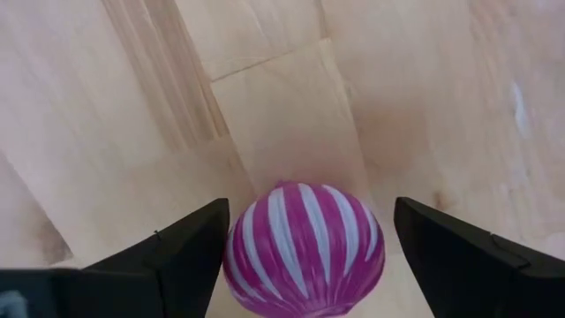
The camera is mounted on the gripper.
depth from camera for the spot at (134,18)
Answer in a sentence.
I'd say 0.100 m.
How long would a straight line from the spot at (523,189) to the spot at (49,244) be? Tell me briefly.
Looks like 0.213 m.
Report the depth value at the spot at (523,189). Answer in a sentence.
It's roughly 0.119 m from the lens.
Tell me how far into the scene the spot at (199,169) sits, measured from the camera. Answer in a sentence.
It's about 0.119 m away.
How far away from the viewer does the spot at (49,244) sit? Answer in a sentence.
It's roughly 0.133 m from the lens.
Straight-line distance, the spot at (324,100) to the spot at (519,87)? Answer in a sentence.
My estimate is 0.072 m.
